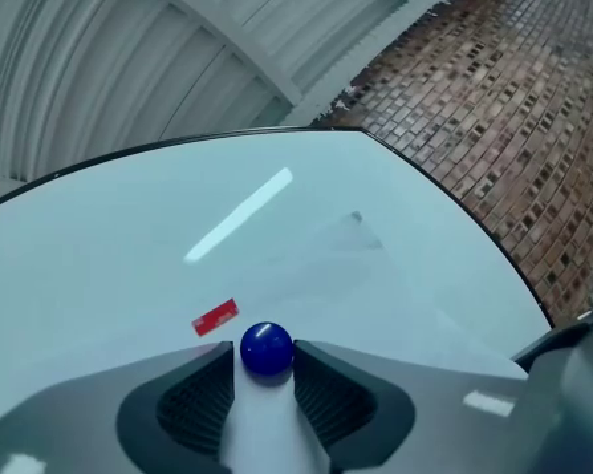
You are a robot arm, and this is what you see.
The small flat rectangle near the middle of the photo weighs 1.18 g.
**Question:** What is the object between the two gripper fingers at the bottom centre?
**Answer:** It is a shiny, dark blue ball.

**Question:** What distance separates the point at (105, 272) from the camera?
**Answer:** As far as I can tell, the point at (105, 272) is 11.5 cm from the camera.

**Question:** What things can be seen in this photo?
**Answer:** A shiny ball, a small rectangular sticker or piece of tape, a glossy white table, two dark gripper fingers, a brick-patterned floor and a pale ridged wall or shutter.

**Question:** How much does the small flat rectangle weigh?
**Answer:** It weighs 1.18 g.

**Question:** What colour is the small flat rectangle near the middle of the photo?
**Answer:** Red.

